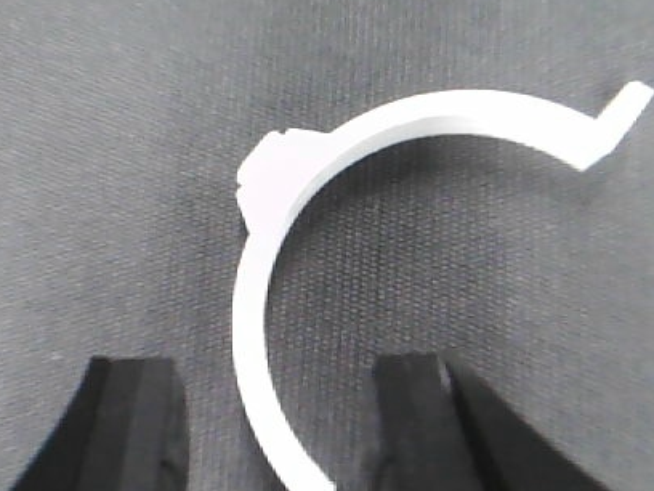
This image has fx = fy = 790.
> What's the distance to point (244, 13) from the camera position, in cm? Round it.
About 24 centimeters
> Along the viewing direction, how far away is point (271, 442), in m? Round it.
About 0.21 meters
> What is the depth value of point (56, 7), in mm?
About 239 millimeters
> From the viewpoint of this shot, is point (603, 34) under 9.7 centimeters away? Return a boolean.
False
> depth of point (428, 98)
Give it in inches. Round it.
About 9 inches
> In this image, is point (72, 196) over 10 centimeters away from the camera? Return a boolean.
True
